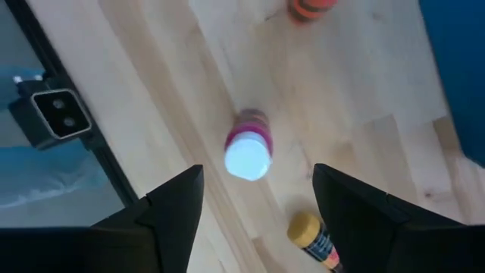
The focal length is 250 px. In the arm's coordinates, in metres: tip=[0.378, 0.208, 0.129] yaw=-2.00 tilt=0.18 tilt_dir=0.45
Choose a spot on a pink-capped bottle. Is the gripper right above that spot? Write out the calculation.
Pink-capped bottle: at (250, 140)
Going straight down, the gripper lands at: (268, 151)
Gap right in the image ≈ -0.011 m
Gap up in the image ≈ 0.006 m
Image right, in the arm's axes = (cos(yaw), sin(yaw)) = (cos(-2.00), sin(-2.00)) = (-0.416, -0.909)
Image up, in the arm's axes = (-sin(yaw), cos(yaw)) = (0.909, -0.416)
Move = gap right × image right + gap up × image up = -0.011 × (-0.416, -0.909) + 0.006 × (0.909, -0.416) = (0.010, 0.008) m
Target = tip + move = (0.378, 0.208) + (0.010, 0.008) = (0.388, 0.216) m
Distance to move = √(0.010² + 0.008²) = 0.013 m
Lined up (within 0.02 m)? 0.013 < 0.02, so yes
